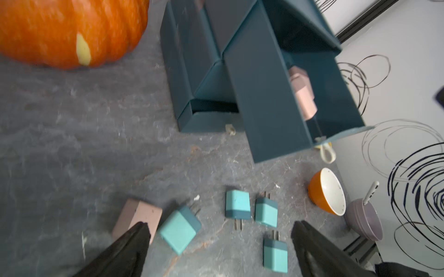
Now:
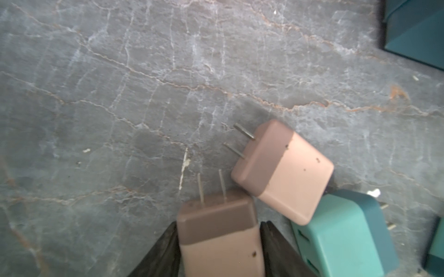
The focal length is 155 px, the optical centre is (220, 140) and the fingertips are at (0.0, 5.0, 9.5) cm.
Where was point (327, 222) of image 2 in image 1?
[166, 226]
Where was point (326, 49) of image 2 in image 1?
[154, 142]
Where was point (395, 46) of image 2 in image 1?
[184, 131]
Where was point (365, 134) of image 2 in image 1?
[185, 173]
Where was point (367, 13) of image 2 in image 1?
[170, 118]
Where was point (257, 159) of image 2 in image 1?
[119, 223]
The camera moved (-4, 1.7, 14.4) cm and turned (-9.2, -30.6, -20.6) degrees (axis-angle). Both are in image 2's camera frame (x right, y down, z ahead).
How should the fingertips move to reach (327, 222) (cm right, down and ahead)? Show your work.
In image 1: (166, 226)
Lens distortion: small
Without the rotation = (166, 226) rotated by (9.2, 30.6, 20.6) degrees = (231, 184)
Parallax in x = 231 - 327 = -96 px
Pixels from centre = 231 - 220 = 11 px
Depth = (focal length * move right - pixels from centre * move ahead) / parallax = (155 * (-4) - 11 * 14.4) / (-96) = (-620 - 158.4) / (-96) = -778.4 / (-96) = 8.1 cm
Right of the camera ≈ 5.6 cm
Down from the camera ≈ 4.1 cm
Offset = (right, down, depth) - fingertips = (5.6, 4.1, 8.1) - (0.0, 5.0, 9.5) = (5.6, -0.9, -1.4) cm
Between the fingers? no
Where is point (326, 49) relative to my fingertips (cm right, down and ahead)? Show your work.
In image 1: (154, 142)
Lens distortion: small
Without the rotation = (154, 142) rotated by (9.2, 30.6, 20.6) degrees = (246, 110)
Parallax in x = 246 - 326 = -80 px
Pixels from centre = 246 - 220 = 26 px
Depth = (focal length * move right - pixels from centre * move ahead) / parallax = (155 * (-4) - 26 * 14.4) / (-80) = (-620 - 374.4) / (-80) = -994.4 / (-80) = 12.4 cm
Right of the camera ≈ 8.5 cm
Down from the camera ≈ -6.8 cm
Offset = (right, down, depth) - fingertips = (8.5, -6.8, 12.4) - (0.0, 5.0, 9.5) = (8.5, -11.8, 2.9) cm
Between the fingers? no
